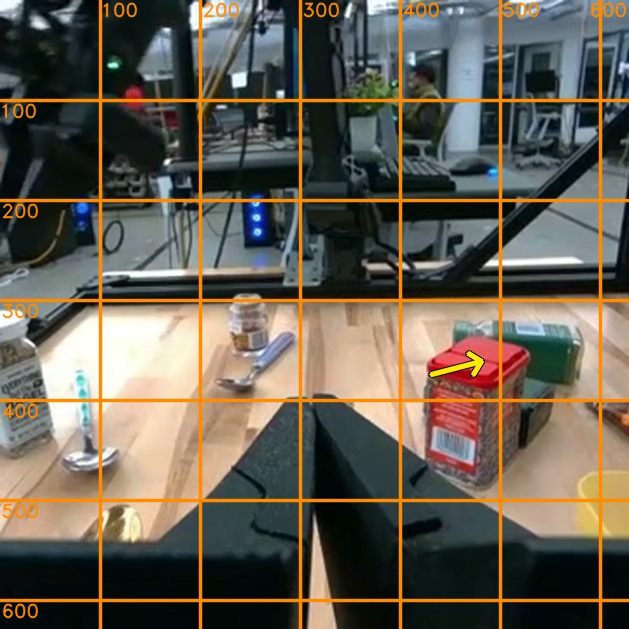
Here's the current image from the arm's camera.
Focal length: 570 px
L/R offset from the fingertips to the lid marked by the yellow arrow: Right 134 mm
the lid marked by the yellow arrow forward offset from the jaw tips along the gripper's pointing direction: 238 mm
